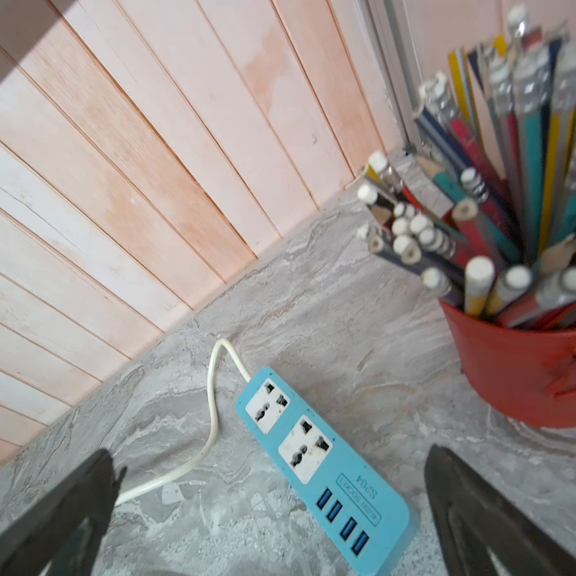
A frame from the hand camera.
What is the separation between the fingertips and the plug located at (x=304, y=449)? I need it in millimeters. Just the number.
Answer: 174
Would the hand remain short of the blue power strip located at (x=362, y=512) following a 97 millimeters forward move along its axis? Write 1 for yes and 0 for no.
Answer: 0
need to line up on the blue power strip, how much each way
I need it in millimeters. Just the number. Use signs: + is right and down.
Answer: +56, +130
How far should the hand move laterally to line up with the red pencil cup? I need it in millimeters. Just the number. Positive means right.
Answer: +137
How far into the scene is the red pencil cup, counting from the camera? I need it in millimeters. Just the number.
Answer: 158
